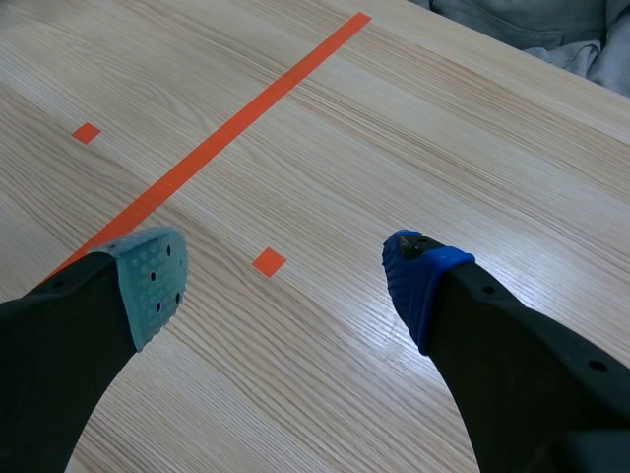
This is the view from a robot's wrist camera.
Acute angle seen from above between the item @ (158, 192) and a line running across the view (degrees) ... 53
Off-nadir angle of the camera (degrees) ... 29
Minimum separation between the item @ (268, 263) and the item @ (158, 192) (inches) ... 4
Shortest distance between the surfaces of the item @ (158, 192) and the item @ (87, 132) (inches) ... 3
